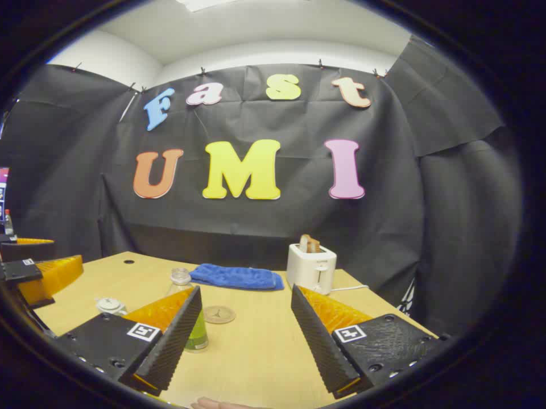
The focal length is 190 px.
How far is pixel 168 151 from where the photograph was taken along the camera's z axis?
86.3 cm

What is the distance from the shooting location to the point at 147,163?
0.863m

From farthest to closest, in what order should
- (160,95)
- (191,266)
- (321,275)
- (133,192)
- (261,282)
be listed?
(160,95) > (133,192) > (191,266) > (261,282) > (321,275)

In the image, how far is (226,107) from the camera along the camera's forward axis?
0.867 m

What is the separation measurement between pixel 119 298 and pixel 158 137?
1.011m

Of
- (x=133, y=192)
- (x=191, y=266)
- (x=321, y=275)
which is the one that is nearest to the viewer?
(x=321, y=275)

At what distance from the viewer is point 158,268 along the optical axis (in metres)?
0.640

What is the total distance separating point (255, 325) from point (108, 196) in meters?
1.245

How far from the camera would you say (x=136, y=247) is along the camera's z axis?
80.2 centimetres

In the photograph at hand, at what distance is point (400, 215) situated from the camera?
0.682 metres

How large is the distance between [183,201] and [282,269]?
0.590 metres

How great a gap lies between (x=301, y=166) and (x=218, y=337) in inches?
29.85

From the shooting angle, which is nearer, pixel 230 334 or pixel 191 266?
pixel 230 334

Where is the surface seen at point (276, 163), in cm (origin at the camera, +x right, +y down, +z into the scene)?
(1.7, -20.6, 79.8)

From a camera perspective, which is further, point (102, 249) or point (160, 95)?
point (160, 95)

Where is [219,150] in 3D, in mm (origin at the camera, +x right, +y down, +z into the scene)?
(-258, -307, 834)

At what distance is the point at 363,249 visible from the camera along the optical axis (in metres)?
0.725

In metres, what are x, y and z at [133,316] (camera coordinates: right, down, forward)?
(-0.082, 0.078, 0.065)

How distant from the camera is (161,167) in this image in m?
0.852

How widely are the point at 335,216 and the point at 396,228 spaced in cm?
31.6

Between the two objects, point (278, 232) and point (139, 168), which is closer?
point (278, 232)

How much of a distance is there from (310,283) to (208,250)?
0.495 metres

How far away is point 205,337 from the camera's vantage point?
21.7cm
